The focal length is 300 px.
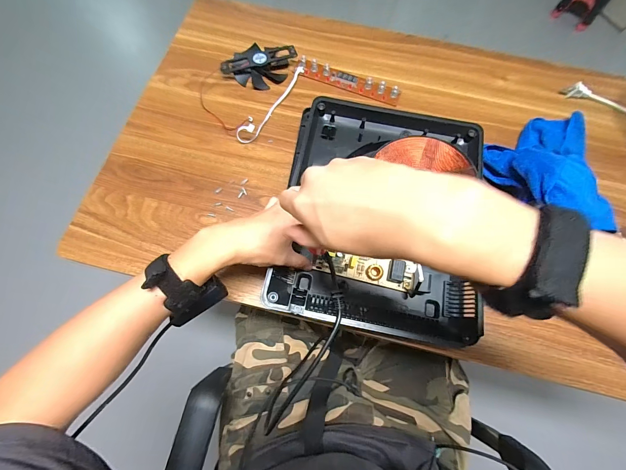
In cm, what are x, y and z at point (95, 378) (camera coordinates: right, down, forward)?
(-19.7, 13.0, 26.8)

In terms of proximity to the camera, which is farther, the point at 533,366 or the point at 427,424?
the point at 427,424

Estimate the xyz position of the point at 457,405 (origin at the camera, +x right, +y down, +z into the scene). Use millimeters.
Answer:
(262, 310, 539)

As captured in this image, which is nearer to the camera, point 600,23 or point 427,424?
point 427,424

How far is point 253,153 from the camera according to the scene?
0.507 m

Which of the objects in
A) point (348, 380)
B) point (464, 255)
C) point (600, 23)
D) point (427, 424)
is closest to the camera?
point (464, 255)

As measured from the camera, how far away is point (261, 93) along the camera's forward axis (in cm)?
55.6

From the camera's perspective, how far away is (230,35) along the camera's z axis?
599 millimetres

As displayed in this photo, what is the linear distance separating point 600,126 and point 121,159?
33.92 inches

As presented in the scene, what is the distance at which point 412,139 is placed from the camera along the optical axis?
0.454m

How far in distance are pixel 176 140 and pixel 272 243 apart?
295 millimetres

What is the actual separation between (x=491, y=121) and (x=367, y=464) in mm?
605

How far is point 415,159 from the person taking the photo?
440 mm

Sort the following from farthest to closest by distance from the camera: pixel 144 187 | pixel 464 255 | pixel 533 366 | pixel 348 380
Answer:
pixel 348 380
pixel 144 187
pixel 533 366
pixel 464 255

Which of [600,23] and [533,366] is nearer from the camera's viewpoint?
[533,366]

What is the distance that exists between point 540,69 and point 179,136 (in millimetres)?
708

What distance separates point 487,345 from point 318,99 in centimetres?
44.1

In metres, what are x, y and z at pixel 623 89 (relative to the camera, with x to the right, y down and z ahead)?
(0.611, -0.286, 0.583)

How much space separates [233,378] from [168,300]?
1.020 feet

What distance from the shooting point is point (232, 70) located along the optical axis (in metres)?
0.547

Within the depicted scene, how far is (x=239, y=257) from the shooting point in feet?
1.092

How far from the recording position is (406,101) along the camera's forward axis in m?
0.563

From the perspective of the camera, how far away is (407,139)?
0.455 m
